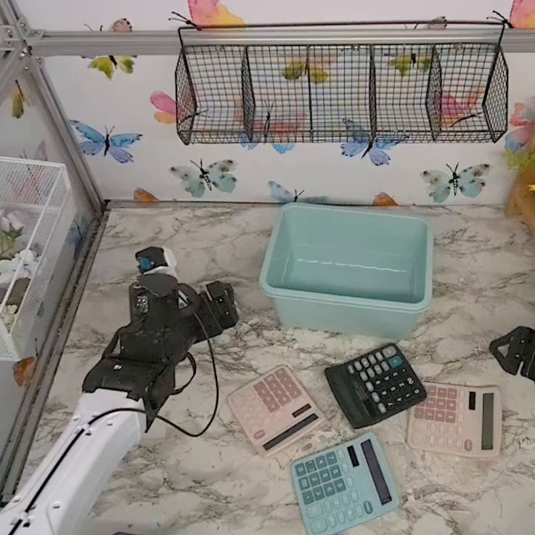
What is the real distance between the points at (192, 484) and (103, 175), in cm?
70.3
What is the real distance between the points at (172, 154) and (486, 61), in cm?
66.7
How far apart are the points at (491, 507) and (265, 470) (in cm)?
35.2
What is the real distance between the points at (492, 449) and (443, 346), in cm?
21.5
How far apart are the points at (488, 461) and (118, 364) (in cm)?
59.6
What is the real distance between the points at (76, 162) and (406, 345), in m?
0.781
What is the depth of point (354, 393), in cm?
92.3
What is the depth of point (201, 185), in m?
1.235
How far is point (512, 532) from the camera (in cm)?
81.1
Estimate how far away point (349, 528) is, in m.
0.802
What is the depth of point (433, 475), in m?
0.863
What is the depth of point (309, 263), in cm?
113.5
